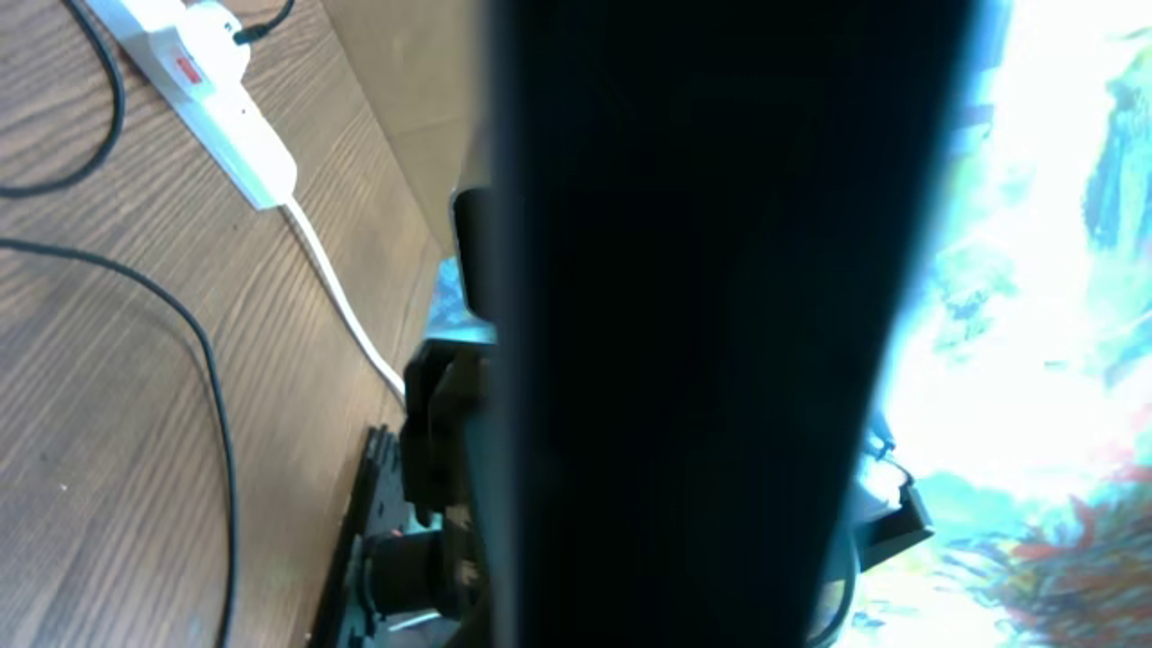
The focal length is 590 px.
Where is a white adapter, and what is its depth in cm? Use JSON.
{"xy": [189, 56], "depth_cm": 38.5}
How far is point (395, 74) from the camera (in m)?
0.767
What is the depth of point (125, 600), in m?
0.310
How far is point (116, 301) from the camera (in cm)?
34.2
